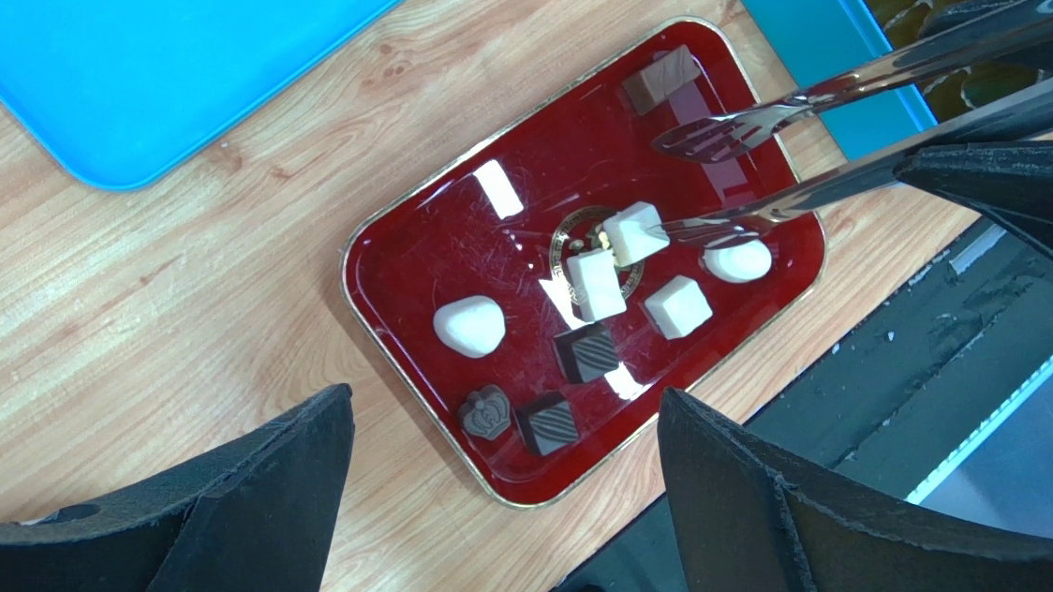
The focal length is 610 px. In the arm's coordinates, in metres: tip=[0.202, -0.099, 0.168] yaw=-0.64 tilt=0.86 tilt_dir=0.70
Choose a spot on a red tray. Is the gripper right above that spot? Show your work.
Red tray: at (451, 244)
Where the gripper would land: (423, 351)
Gap right in the picture: about 0.014 m
Gap up in the picture: about 0.054 m
Picture right, in the arm's axes = (cos(yaw), sin(yaw)) = (cos(-0.64), sin(-0.64)) = (0.802, -0.597)
Picture up, in the arm's axes = (-sin(yaw), cos(yaw)) = (0.597, 0.802)
Move = gap right * picture right + gap up * picture up = 0.014 * (0.802, -0.597) + 0.054 * (0.597, 0.802) = (0.043, 0.035) m
Goal = tip + move = (0.202, -0.099) + (0.043, 0.035) = (0.245, -0.064) m
Length of the move = sqrt(0.043^2 + 0.035^2) = 0.055 m
Lined up (within 0.02 m)? 0.055 >= 0.02, so no
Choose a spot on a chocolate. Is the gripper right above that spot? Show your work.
Chocolate: at (588, 360)
Where the gripper would land: (423, 351)
Gap right in the picture: about 0.082 m
Gap up in the picture: about -0.003 m
Picture right, in the arm's axes = (cos(yaw), sin(yaw)) = (cos(-0.64), sin(-0.64)) = (0.802, -0.597)
Picture up, in the arm's axes = (-sin(yaw), cos(yaw)) = (0.597, 0.802)
Move = gap right * picture right + gap up * picture up = 0.082 * (0.802, -0.597) + (-0.003) * (0.597, 0.802) = (0.064, -0.051) m
Goal = tip + move = (0.202, -0.099) + (0.064, -0.051) = (0.266, -0.150) m
Length of the move = sqrt(0.064^2 + (-0.051)^2) = 0.082 m
Lined up (within 0.02 m)? 0.082 >= 0.02, so no
